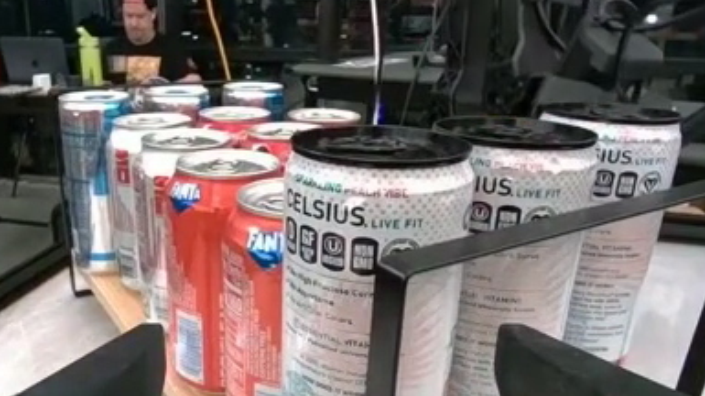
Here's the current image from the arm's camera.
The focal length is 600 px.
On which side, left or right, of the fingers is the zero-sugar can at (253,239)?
Easy: left.
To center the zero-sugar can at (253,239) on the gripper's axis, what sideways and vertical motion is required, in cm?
It's 1.8 centimeters left and 2.1 centimeters down.
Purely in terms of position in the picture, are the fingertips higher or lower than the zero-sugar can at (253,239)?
In the picture, the fingertips appear lower than the zero-sugar can at (253,239).
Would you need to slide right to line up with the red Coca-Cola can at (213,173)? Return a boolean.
False
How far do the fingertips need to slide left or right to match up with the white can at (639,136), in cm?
Just about 13.4 centimeters right.
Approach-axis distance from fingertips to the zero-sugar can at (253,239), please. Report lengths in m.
0.119 meters from the fingertips.
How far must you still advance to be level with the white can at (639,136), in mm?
135 millimeters in the pointing direction.
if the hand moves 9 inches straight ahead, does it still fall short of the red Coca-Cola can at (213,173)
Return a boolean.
False
